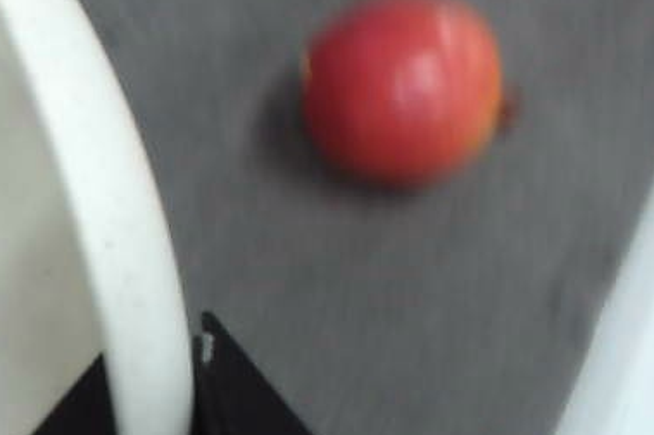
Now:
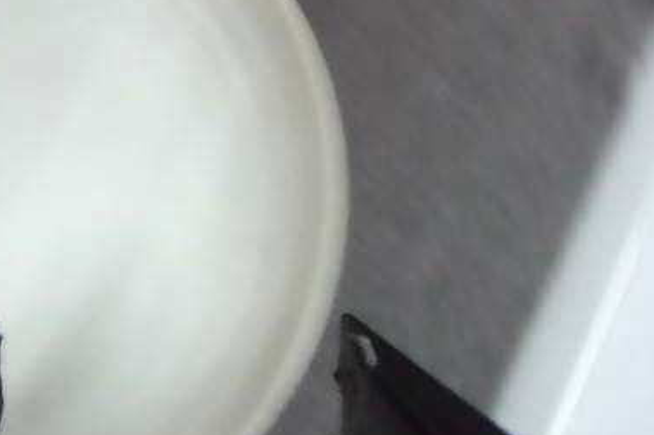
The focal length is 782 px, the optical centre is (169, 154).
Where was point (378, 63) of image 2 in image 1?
[381, 309]
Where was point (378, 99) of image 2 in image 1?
[382, 336]
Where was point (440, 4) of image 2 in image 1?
[427, 266]
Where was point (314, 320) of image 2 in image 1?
out of view
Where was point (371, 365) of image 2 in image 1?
on the gripper
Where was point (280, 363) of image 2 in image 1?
out of view
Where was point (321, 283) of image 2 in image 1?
out of view
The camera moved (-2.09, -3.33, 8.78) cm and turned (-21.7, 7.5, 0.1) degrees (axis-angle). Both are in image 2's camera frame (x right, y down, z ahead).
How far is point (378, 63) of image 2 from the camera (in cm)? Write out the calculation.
Same point in image 1: (381, 309)
Lens distortion: small
Without the rotation = (381, 309) rotated by (21.7, -7.5, -0.1) degrees = (273, 8)
Shift in x = 273 - 378 = -105 px
Pixels from centre = 273 - 169 = 104 px
Depth = (focal length × move right - pixels from centre × move ahead) / shift = (782 × (-2.09) - 104 × 8.78) / (-105) = (-1634.38 - 913.12) / (-105) = -2547.5 / (-105) = 24.3 cm
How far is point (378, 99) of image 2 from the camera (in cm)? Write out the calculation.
Same point in image 1: (382, 336)
Lens distortion: small
Without the rotation = (382, 336) rotated by (21.7, -7.5, -0.1) degrees = (272, 34)
Shift in x = 272 - 378 = -106 px
Pixels from centre = 272 - 169 = 103 px
Depth = (focal length × move right - pixels from centre × move ahead) / shift = (782 × (-2.09) - 103 × 8.78) / (-106) = (-1634.38 - 904.34) / (-106) = -2538.72 / (-106) = 24.0 cm
